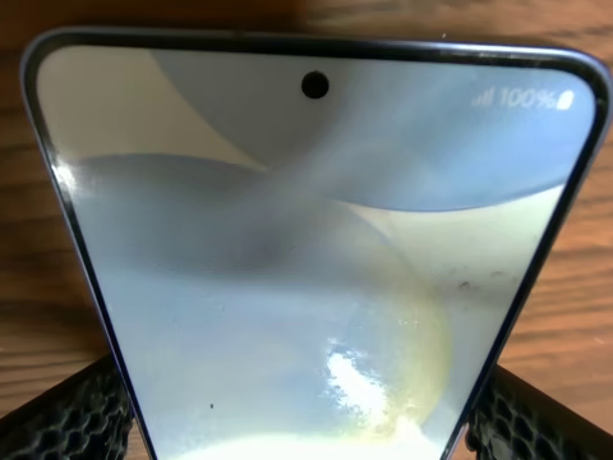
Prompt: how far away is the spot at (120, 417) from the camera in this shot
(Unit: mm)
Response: Approximately 87 millimetres

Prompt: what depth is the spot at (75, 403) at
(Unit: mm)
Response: Approximately 71 millimetres

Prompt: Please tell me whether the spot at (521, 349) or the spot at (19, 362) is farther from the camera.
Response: The spot at (521, 349)

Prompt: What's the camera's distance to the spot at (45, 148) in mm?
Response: Approximately 57 millimetres

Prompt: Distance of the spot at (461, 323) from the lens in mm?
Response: Approximately 70 millimetres

